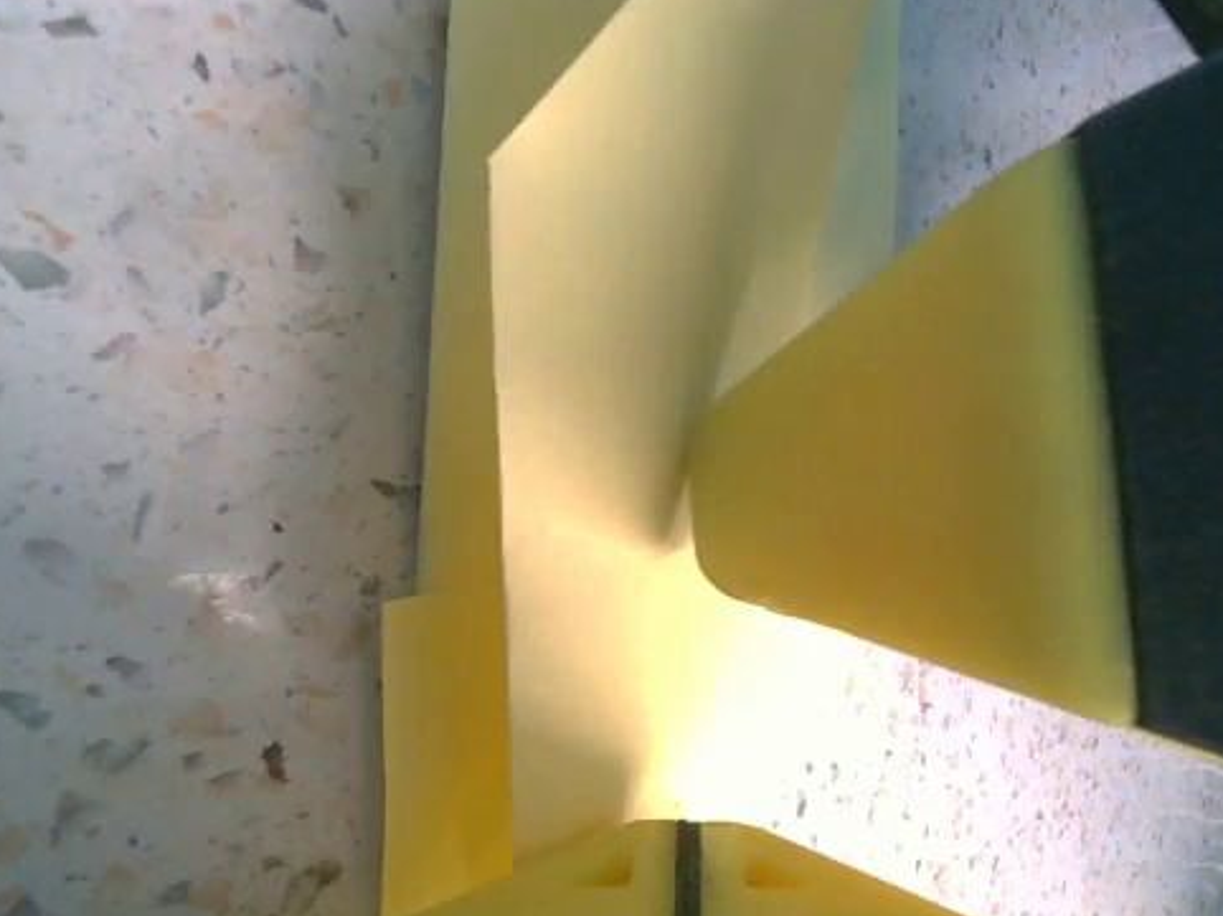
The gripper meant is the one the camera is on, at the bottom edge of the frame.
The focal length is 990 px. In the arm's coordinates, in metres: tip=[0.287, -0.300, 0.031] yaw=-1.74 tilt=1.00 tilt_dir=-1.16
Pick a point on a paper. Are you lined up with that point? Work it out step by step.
Paper: at (655, 85)
Spot straight below the gripper: (535, 832)
Error right in the picture ≈ 0.003 m
Error up in the picture ≈ 0.078 m
Picture right, in the arm's axes = (cos(yaw), sin(yaw)) = (cos(-1.74), sin(-1.74)) = (-0.168, -0.986)
Picture up, in the arm's axes = (-sin(yaw), cos(yaw)) = (0.986, -0.168)
Move = error right · picture right + error up · picture up = 0.003 · (-0.168, -0.986) + 0.078 · (0.986, -0.168) = (0.076, -0.016) m
Goal = tip + move = (0.287, -0.300) + (0.076, -0.016) = (0.363, -0.316) m
Distance to move = √(0.076² + (-0.016)²) = 0.078 m
Lined up (within 0.02 m)? 0.078 ≥ 0.02, so no
